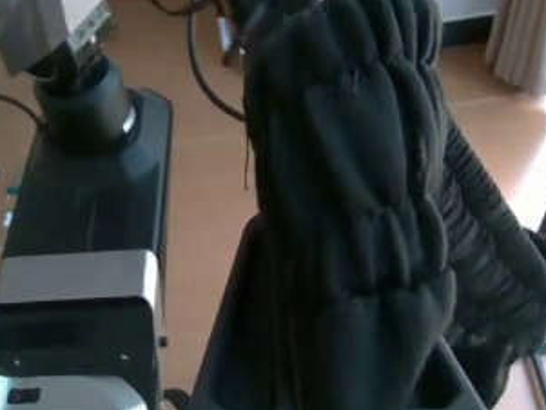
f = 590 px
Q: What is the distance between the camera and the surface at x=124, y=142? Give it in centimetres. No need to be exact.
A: 60 cm
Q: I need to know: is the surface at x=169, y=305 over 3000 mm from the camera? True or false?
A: false
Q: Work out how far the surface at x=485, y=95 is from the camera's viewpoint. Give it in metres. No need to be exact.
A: 1.88 m
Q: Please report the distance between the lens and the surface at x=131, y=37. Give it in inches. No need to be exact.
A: 86 in
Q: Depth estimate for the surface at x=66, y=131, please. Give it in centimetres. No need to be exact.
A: 58 cm
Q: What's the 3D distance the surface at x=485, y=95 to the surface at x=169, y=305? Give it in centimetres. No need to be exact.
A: 118 cm
